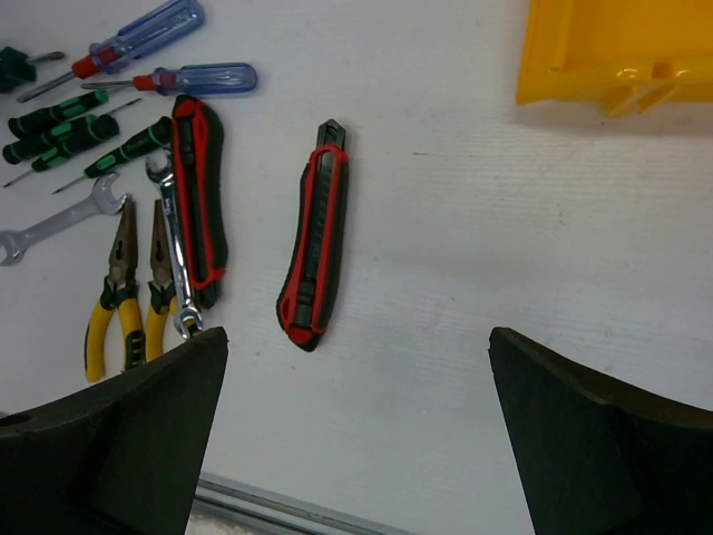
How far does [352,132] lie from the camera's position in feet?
0.984

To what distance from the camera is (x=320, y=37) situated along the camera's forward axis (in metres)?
0.300

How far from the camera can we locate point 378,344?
12.24 inches

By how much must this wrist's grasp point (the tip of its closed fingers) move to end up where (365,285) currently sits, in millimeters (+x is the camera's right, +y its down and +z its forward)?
(5, -13, 160)

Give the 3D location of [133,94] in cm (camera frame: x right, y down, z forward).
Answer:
(-18.5, -14.2, 35.0)

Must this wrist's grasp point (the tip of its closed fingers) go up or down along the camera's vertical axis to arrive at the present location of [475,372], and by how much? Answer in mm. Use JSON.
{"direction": "down", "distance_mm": 45}

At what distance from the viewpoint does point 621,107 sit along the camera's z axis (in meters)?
0.217

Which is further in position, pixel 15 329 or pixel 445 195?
pixel 15 329

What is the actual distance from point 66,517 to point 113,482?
1.2 cm

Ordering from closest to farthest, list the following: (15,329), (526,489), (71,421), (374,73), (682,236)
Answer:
(71,421) < (526,489) < (682,236) < (374,73) < (15,329)

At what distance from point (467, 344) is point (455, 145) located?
0.131 m

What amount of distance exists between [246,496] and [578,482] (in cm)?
33.5

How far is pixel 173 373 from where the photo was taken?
107 mm

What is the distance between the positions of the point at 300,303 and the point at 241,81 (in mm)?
162

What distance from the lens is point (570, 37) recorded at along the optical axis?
22.2 centimetres

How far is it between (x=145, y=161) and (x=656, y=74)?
345 millimetres

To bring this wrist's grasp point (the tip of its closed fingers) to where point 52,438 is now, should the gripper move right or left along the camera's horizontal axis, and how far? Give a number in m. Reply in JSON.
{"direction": "left", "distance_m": 0.045}

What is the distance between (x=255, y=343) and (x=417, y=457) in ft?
0.482

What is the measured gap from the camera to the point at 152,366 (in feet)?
0.352

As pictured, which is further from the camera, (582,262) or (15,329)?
(15,329)

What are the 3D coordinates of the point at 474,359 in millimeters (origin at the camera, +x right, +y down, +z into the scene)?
(75, 59, 292)

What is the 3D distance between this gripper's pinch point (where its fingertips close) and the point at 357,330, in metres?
0.167

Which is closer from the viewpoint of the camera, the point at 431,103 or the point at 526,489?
the point at 526,489

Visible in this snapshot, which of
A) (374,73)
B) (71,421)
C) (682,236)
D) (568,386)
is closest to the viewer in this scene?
(71,421)

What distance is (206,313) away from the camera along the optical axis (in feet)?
1.150

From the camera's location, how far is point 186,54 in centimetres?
33.2

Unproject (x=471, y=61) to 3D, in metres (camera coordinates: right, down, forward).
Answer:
(0.069, -0.131, 0.273)
